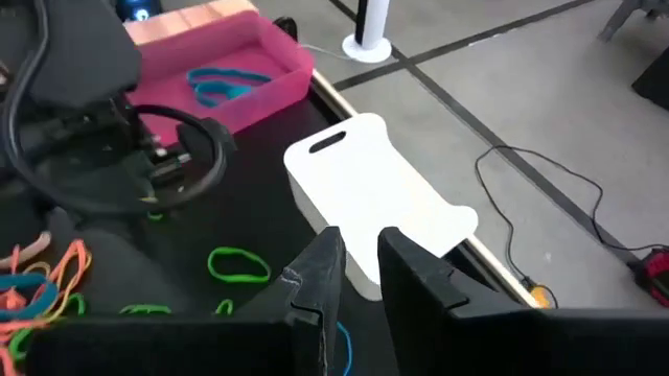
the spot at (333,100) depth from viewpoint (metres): 0.54
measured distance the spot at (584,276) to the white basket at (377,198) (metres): 1.31
